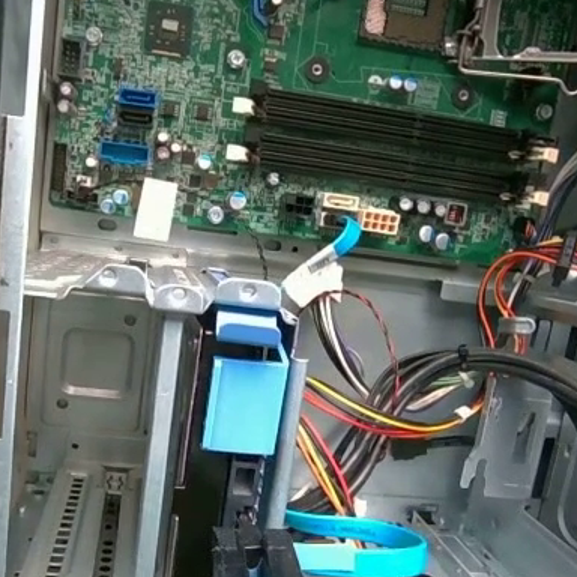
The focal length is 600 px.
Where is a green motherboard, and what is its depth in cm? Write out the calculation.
Pixel: (277, 72)
Edges: (59, 62), (551, 124)
Apparent size = sqrt((551 - 59)**2 + (124 - 62)**2) = 496 px
Actual size ~ 24.6 cm
Depth = focal length * actual size / apparent size = 600 * 24.6 / 496 = 29.8 cm
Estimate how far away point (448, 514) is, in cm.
35.3
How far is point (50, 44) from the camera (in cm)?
26.3
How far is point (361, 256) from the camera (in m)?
0.315
